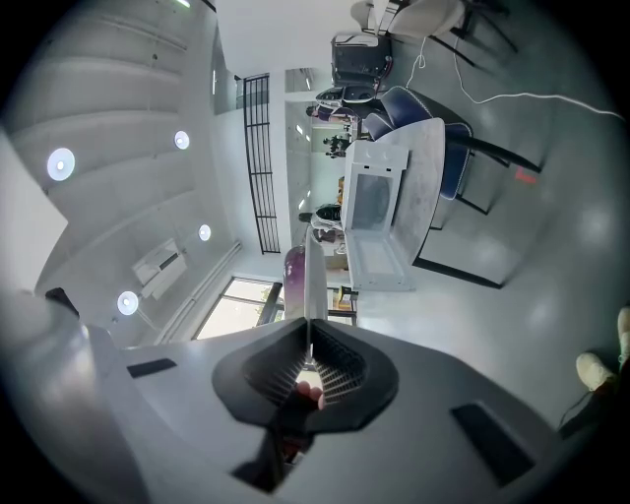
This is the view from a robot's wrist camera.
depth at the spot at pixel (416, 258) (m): 0.54
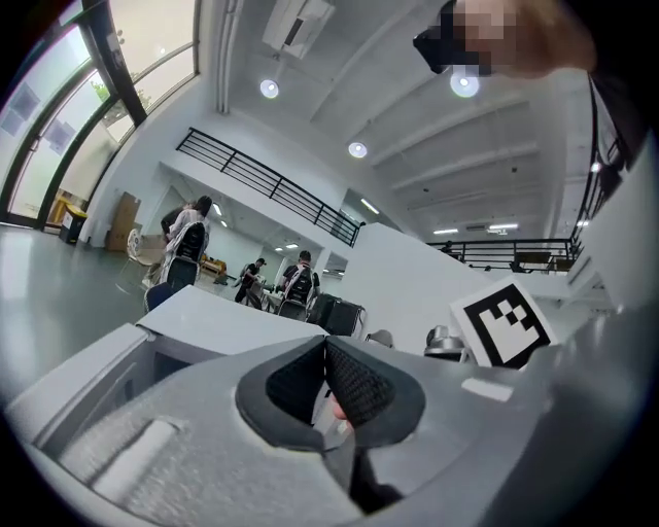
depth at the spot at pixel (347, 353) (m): 0.08
